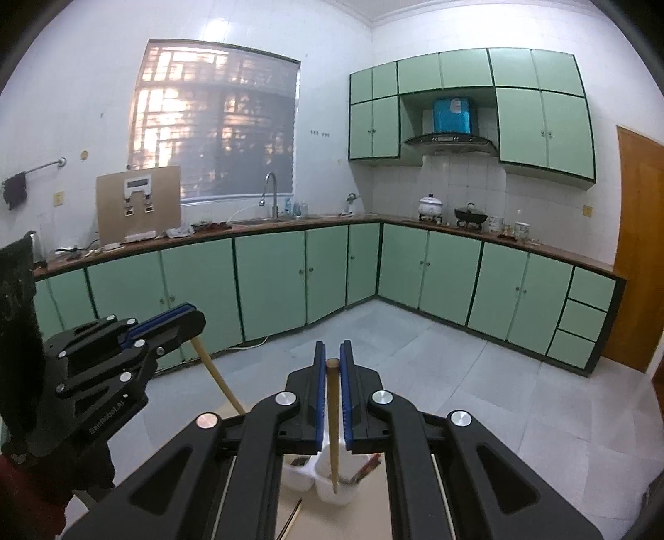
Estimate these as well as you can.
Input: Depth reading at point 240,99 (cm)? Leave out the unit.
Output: 153
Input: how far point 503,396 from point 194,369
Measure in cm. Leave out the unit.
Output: 184
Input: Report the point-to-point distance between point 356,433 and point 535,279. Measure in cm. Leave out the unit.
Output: 188
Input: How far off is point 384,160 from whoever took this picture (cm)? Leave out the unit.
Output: 227
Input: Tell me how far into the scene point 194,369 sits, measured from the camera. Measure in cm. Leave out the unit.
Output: 132
